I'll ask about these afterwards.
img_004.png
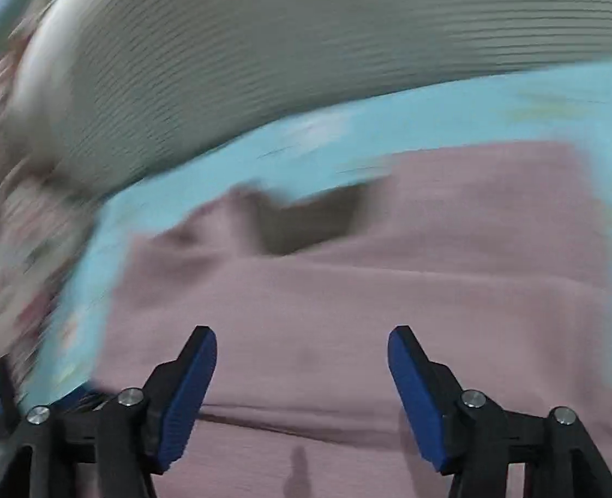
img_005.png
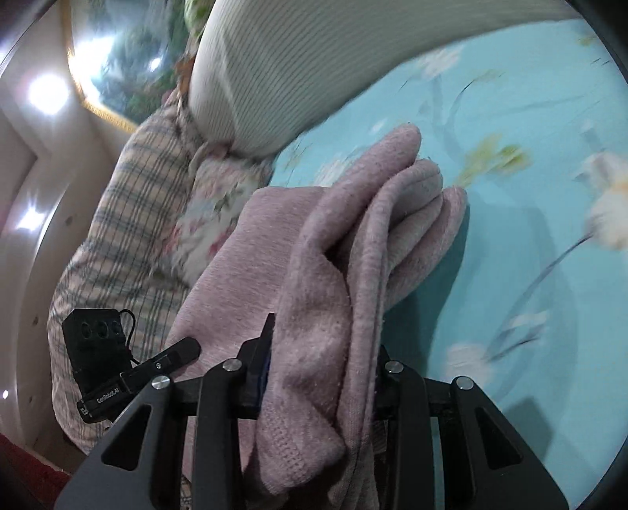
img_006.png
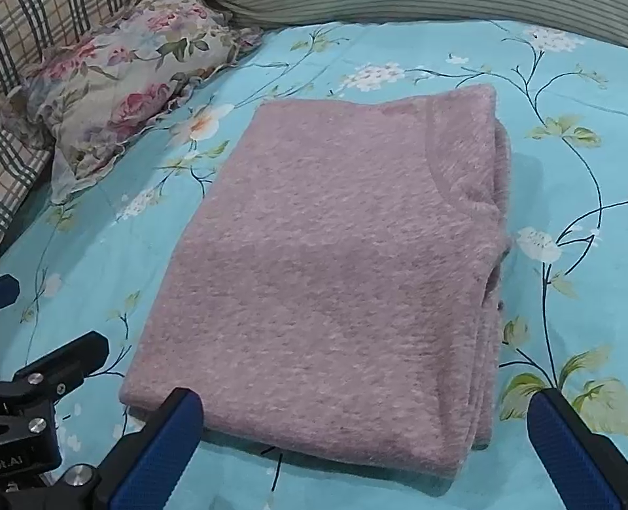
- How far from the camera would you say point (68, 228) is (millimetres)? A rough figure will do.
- 452 millimetres
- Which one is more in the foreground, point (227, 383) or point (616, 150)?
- point (227, 383)
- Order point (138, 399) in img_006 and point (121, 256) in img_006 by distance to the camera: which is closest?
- point (138, 399) in img_006
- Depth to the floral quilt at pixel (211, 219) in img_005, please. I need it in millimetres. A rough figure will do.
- 579 millimetres
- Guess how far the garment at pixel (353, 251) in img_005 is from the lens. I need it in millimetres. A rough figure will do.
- 91 millimetres
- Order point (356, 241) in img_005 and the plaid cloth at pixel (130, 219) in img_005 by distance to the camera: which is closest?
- point (356, 241) in img_005
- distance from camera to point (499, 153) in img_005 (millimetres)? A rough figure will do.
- 139 millimetres
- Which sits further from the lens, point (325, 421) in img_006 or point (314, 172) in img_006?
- point (314, 172) in img_006
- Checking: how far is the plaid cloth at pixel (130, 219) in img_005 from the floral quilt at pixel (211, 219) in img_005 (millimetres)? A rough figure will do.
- 236 millimetres
